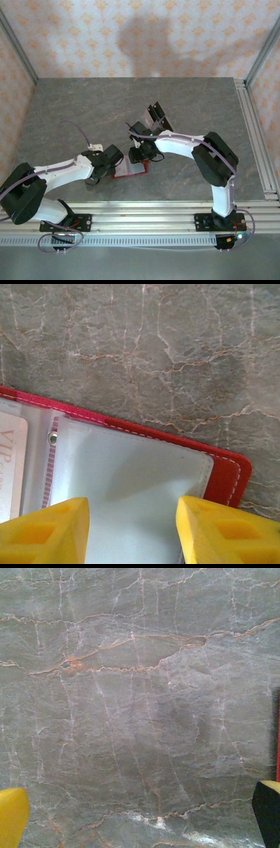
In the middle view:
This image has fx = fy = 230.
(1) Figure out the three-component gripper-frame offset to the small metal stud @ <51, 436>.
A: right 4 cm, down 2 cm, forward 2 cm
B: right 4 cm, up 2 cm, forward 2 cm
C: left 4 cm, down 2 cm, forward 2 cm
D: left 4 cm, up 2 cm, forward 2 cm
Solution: D: left 4 cm, up 2 cm, forward 2 cm
